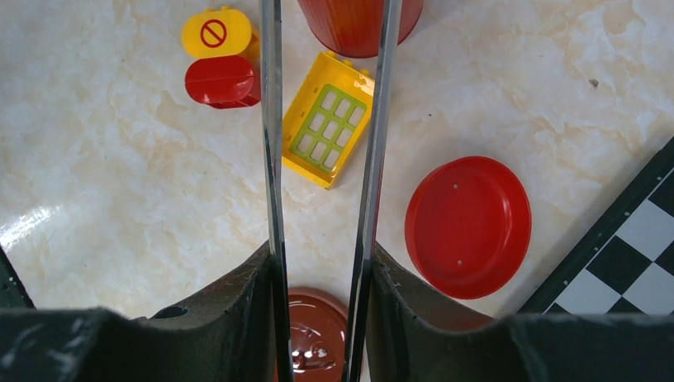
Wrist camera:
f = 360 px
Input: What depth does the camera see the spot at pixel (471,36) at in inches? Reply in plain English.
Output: I'd say 12.0 inches.
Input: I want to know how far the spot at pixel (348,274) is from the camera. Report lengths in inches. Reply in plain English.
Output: That's 13.0 inches.
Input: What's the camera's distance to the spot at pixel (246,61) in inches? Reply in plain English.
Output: Roughly 11.7 inches from the viewpoint.
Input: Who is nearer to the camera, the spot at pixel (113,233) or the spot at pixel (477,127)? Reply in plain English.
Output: The closer one is the spot at pixel (477,127).
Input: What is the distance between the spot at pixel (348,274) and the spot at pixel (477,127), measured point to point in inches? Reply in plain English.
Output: Around 6.8 inches.
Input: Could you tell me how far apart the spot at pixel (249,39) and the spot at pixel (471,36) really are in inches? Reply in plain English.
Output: About 7.4 inches.
